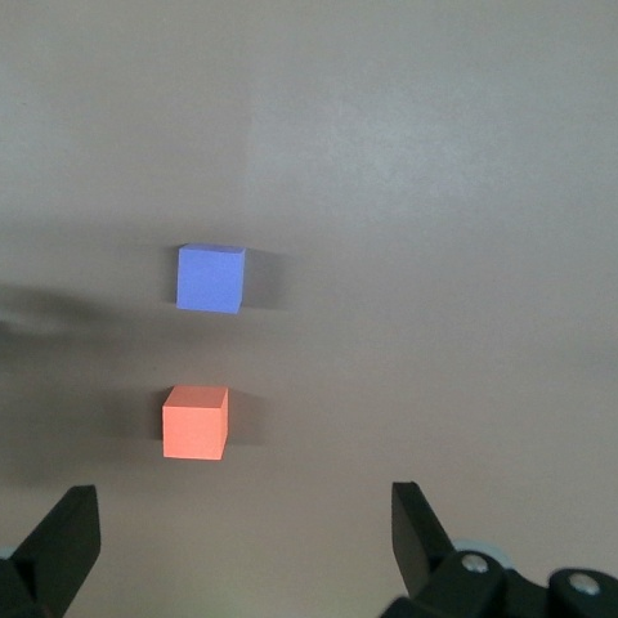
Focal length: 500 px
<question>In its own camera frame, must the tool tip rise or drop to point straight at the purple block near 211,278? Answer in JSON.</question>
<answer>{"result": "up"}</answer>
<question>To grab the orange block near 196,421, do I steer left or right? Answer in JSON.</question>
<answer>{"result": "left"}</answer>
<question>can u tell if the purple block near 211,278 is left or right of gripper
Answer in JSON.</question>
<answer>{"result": "left"}</answer>
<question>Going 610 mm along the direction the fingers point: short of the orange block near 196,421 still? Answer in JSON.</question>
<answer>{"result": false}</answer>
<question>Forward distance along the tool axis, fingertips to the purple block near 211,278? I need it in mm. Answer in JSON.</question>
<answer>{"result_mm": 331}</answer>
